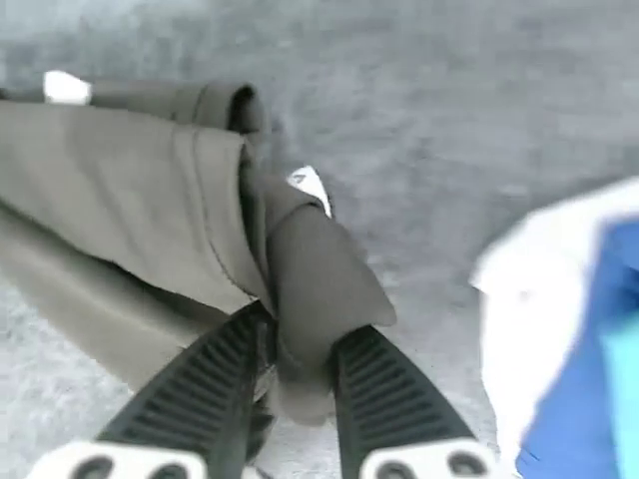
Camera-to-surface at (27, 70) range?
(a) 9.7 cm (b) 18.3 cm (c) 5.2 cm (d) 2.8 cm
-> (b)
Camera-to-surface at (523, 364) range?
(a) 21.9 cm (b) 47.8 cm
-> (a)
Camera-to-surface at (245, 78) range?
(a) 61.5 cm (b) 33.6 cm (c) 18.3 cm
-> (c)
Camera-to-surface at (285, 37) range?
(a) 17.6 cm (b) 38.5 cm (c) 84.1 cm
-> (a)
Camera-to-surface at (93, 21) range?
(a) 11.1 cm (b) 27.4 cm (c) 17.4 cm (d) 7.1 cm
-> (c)
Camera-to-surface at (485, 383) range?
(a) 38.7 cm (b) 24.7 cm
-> (b)
